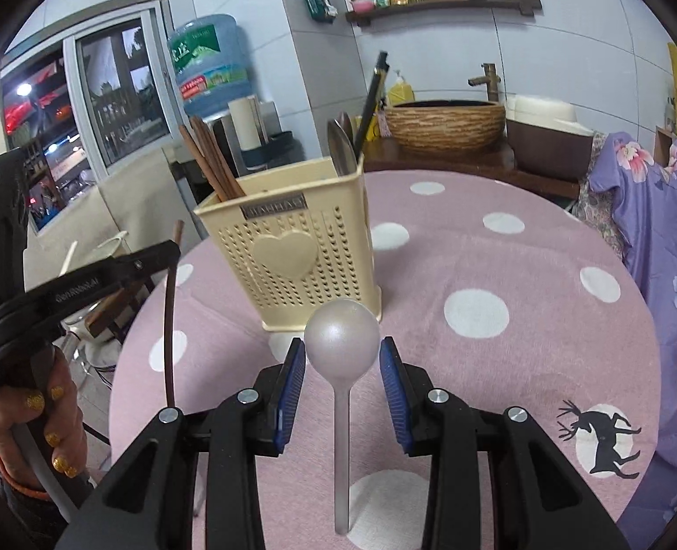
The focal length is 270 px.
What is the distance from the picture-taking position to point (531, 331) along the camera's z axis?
21.0cm

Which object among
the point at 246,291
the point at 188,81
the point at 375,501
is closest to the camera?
the point at 375,501

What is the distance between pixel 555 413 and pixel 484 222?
0.986 ft

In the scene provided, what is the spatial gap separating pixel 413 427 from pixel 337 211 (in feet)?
0.500

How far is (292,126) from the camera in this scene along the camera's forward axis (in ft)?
2.805

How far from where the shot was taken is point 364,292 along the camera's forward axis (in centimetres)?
24.2

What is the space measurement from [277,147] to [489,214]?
66.9 centimetres

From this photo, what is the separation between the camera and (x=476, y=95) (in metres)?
0.756

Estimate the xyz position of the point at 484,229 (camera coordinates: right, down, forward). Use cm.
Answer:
(21.4, -6.8, 35.5)

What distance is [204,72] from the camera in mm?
608

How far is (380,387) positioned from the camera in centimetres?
21.3

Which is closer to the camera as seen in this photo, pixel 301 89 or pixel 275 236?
pixel 275 236

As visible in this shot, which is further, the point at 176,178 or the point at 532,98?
the point at 176,178

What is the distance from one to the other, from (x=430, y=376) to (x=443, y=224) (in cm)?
25.3

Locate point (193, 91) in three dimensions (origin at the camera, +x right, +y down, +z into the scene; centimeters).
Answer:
(-47.9, -60.2, 64.5)

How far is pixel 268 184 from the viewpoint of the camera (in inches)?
9.81

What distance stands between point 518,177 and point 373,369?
569 mm

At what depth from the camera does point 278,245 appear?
0.213 m

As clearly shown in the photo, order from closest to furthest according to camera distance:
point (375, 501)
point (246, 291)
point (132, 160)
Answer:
point (375, 501) → point (246, 291) → point (132, 160)

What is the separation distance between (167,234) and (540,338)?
3.790 ft

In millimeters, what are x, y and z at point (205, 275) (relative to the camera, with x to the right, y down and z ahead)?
(-226, 0, 425)

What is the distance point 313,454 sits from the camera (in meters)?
0.177

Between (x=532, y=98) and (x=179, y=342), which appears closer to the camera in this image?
(x=179, y=342)
